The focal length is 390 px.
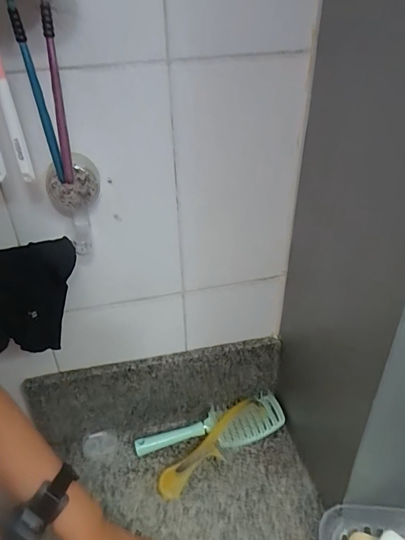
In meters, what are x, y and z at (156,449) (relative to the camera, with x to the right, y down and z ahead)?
(-0.075, 0.294, 0.632)

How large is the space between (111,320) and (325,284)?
0.328m

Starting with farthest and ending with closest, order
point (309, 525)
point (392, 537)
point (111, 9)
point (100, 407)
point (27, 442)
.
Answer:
point (100, 407), point (309, 525), point (392, 537), point (27, 442), point (111, 9)

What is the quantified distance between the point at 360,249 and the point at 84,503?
0.467 metres

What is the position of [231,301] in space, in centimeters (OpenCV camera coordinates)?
(4.3, 4.9, 59.7)

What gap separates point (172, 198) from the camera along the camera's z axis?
489 mm

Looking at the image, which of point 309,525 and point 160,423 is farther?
point 160,423

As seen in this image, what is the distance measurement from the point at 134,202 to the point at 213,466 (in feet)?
1.397

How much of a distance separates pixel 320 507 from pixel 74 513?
344 mm

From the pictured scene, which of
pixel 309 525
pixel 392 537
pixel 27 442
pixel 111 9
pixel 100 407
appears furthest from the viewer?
pixel 100 407

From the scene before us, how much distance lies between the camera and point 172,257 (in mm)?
529

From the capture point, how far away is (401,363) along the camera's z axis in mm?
509

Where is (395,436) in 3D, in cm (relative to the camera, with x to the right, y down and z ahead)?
(26.5, 22.9, 54.6)

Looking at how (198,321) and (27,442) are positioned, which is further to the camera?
(198,321)

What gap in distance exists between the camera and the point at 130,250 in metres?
0.508

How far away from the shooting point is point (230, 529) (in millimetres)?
540

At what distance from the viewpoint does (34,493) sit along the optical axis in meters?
0.423

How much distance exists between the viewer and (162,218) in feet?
1.637

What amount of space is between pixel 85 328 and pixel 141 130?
0.924 feet

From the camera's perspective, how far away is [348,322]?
0.622 m

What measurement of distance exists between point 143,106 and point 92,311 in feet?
0.897

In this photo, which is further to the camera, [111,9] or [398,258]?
[398,258]

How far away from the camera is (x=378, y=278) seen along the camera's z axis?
0.547 m
